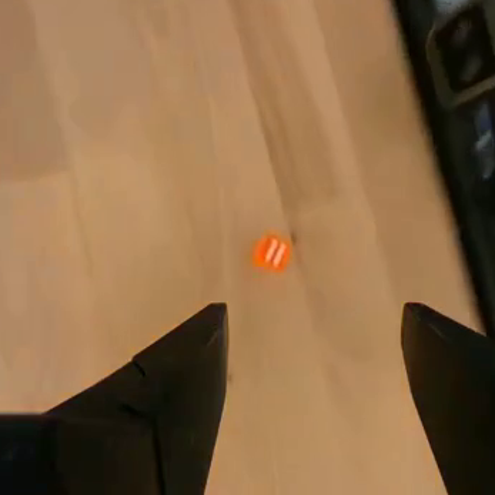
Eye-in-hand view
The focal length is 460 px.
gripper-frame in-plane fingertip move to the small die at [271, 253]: Left 0.3 inches / down 1.2 inches.
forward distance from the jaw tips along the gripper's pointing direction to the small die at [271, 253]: 4.9 inches.
